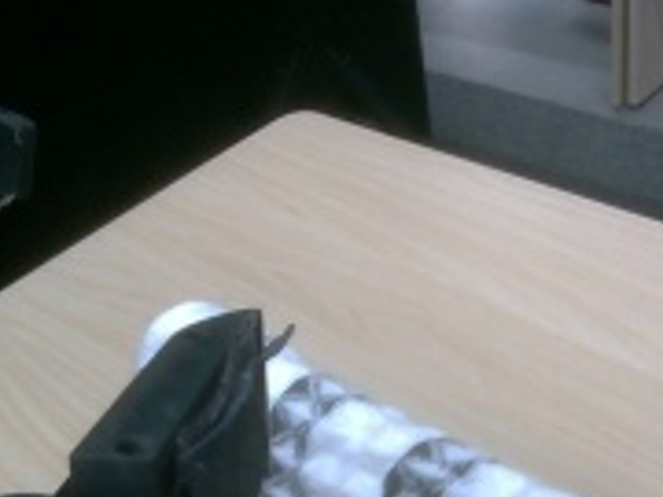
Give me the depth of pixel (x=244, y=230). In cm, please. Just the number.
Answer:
59.1
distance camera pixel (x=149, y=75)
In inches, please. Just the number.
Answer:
55.0
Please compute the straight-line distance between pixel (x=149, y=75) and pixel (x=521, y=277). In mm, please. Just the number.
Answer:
1051
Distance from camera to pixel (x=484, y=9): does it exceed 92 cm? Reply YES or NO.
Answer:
YES
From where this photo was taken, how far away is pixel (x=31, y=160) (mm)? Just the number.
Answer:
252
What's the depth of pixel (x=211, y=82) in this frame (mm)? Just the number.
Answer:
1492
